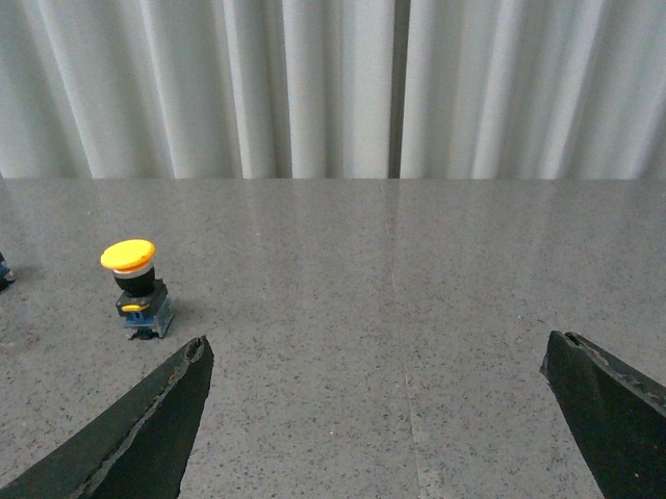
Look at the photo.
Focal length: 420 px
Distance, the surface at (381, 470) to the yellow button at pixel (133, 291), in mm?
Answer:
~225 mm
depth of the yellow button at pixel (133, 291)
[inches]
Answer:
~12.8 in
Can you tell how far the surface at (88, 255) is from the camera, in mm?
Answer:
~466 mm
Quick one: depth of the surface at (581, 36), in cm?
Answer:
~56.7 cm
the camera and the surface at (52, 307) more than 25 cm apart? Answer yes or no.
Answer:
Yes
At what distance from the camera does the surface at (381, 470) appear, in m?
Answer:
~0.244 m
